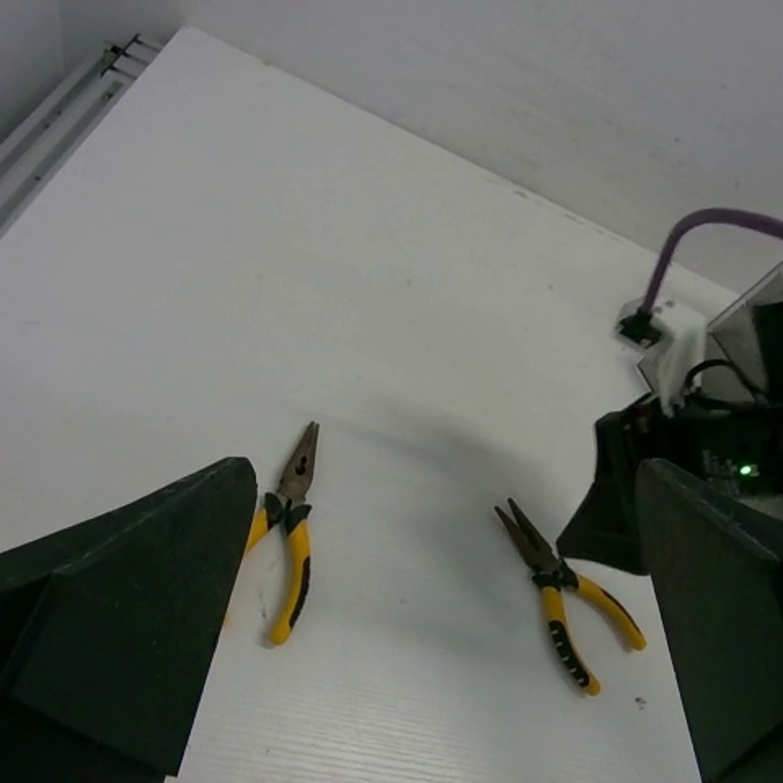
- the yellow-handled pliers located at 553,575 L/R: right
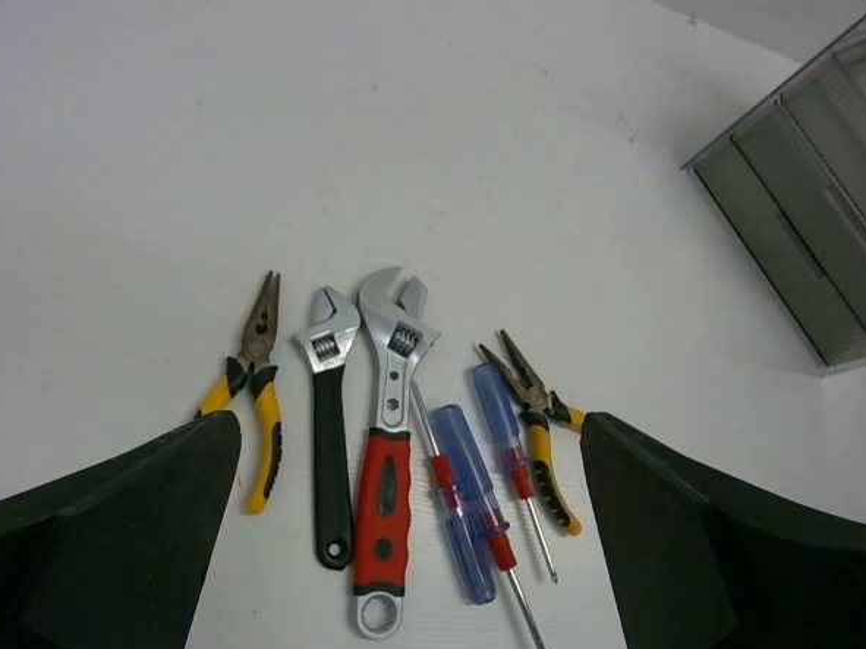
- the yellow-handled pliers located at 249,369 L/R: left
